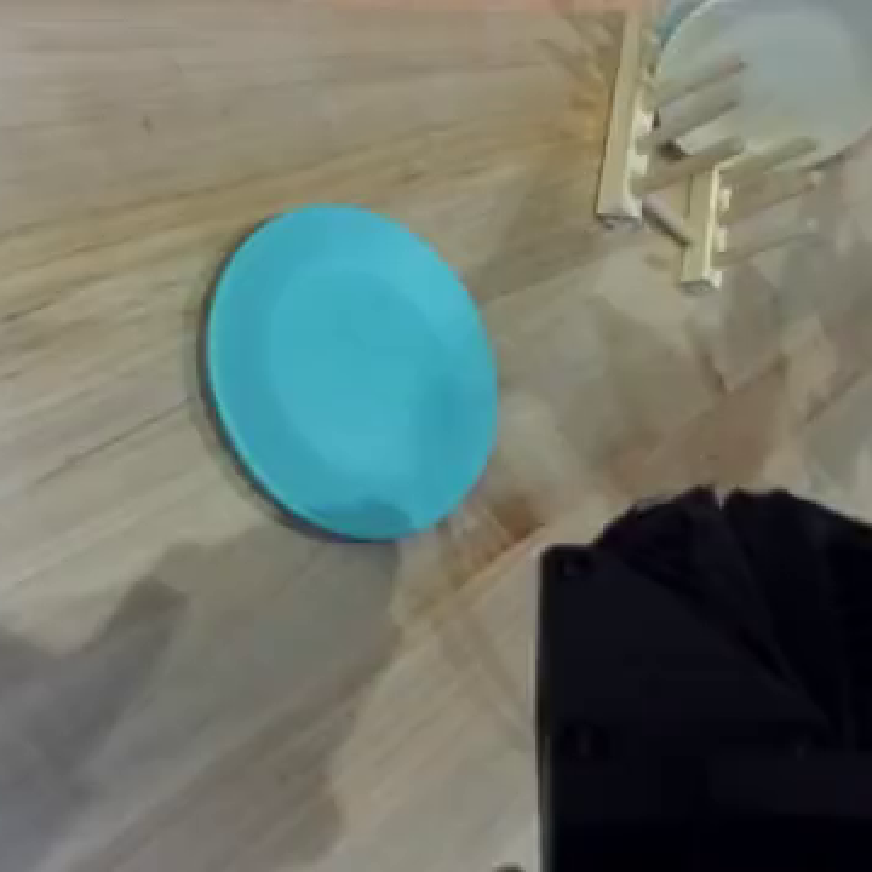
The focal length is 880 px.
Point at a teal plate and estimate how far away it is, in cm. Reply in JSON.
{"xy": [345, 337], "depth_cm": 29.9}
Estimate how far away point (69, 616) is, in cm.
23.0
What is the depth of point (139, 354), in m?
0.255
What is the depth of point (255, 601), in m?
0.266
